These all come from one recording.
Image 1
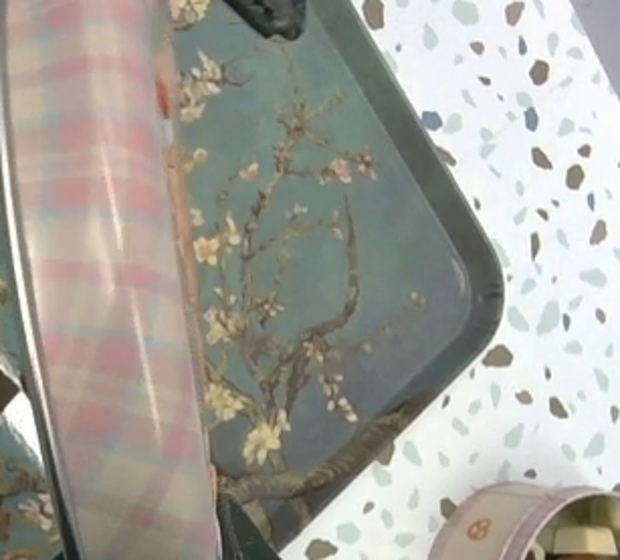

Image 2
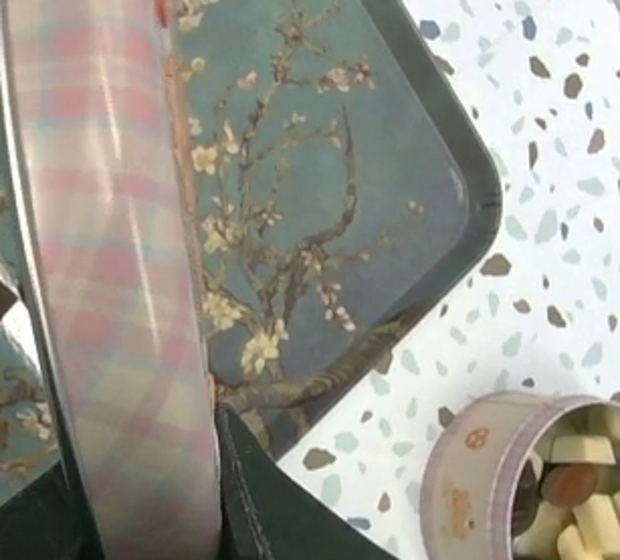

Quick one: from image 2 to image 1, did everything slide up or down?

down

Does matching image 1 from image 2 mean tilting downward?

no

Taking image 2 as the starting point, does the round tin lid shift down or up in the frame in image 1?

down

